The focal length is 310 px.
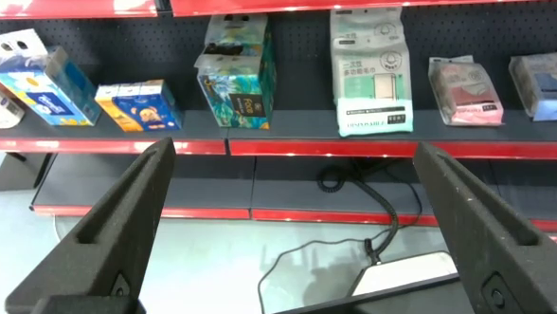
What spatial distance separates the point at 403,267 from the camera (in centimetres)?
85.5

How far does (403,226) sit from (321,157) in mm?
370

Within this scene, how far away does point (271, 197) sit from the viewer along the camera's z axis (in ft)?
3.489

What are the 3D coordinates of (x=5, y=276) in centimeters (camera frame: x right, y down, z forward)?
(-110.9, 48.4, 121.2)

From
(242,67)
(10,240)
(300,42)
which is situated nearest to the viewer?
(242,67)

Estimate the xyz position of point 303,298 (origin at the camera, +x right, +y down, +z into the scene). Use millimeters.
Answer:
(90, 493, 1060)

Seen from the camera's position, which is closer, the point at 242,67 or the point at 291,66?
the point at 242,67

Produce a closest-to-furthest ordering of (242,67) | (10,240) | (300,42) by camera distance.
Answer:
(242,67) < (300,42) < (10,240)

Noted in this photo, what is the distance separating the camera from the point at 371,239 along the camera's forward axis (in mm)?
1113

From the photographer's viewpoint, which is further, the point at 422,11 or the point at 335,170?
the point at 335,170

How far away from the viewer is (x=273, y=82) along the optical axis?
80.2 centimetres

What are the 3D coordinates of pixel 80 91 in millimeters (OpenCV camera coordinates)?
(-500, -165, 769)

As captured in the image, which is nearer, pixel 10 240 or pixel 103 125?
pixel 103 125

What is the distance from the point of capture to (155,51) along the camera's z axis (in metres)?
0.908

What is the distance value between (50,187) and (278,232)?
918 mm

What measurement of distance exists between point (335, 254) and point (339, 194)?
0.229 metres

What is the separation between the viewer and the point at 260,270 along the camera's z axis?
3.638ft

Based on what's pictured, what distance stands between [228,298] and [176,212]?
0.358 metres

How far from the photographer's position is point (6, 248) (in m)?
1.271

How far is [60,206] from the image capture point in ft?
3.778

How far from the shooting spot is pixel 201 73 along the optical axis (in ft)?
2.076

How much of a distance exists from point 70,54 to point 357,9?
2.800ft

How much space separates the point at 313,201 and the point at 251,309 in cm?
43.5
